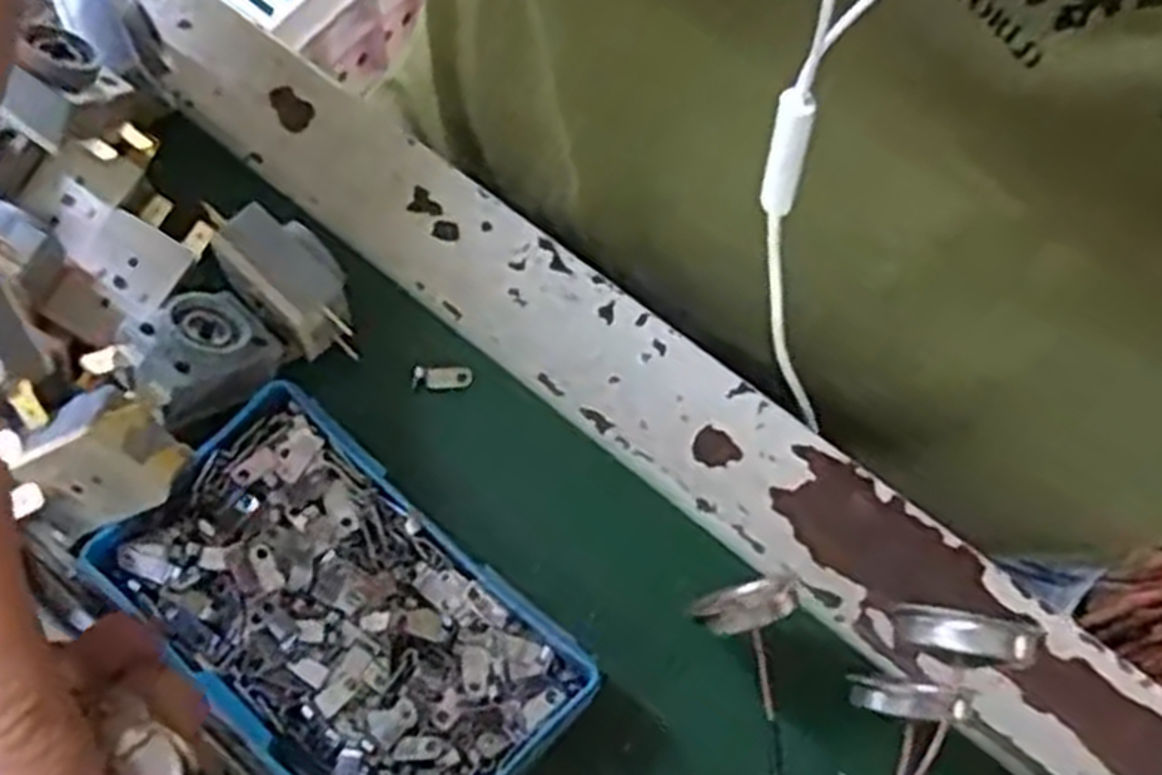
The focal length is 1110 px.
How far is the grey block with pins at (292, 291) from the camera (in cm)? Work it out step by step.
Edge pixels: (212, 213), (358, 358)
Real size ≈ 5.8 cm
Size in the image = sqrt((358 - 212)^2 + (358 - 213)^2) = 206 px
Distance = focal length * real size / size in the image = 1110 * 5.8 / 206 = 31.3 cm
